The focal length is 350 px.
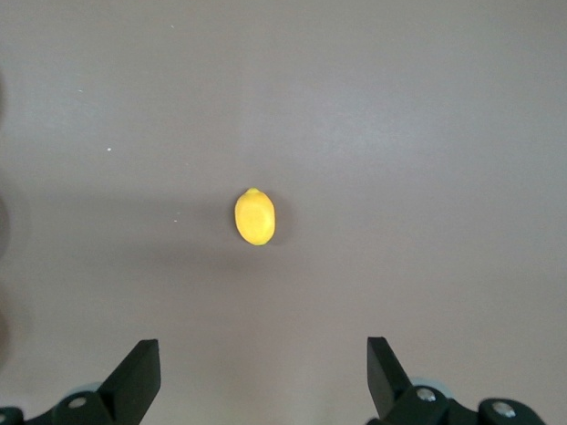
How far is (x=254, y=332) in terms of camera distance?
0.62 metres

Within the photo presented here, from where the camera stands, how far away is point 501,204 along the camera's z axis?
0.57m

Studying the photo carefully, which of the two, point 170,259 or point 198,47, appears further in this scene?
point 170,259

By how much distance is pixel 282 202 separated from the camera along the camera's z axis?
1.918 ft

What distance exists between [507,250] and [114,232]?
2.181 feet

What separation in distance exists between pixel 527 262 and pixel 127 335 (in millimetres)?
707

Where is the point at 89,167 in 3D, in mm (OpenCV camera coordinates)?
(-322, -75, 587)

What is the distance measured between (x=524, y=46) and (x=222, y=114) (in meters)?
0.48

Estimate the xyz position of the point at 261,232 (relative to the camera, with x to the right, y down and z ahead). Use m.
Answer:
(-0.034, 0.030, 0.547)

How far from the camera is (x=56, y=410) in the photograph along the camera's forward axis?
0.10 metres

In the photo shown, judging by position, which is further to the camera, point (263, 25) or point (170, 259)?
point (170, 259)

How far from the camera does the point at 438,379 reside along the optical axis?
0.62 metres

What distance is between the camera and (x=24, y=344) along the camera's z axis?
641 millimetres

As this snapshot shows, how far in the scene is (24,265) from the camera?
0.62 m

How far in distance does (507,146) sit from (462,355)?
365mm

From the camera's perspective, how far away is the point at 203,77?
559mm
